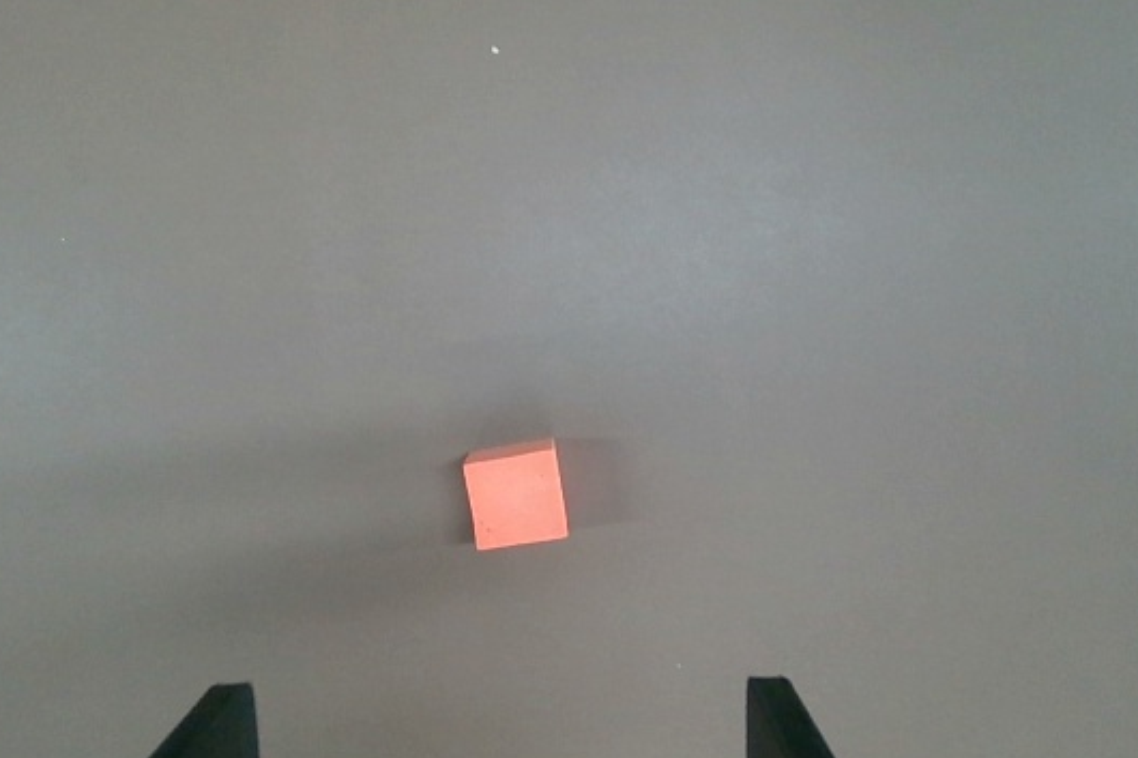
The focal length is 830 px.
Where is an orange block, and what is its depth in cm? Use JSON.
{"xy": [512, 479], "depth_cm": 55.3}
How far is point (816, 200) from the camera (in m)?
0.595
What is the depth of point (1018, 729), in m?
0.629
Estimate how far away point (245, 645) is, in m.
0.623
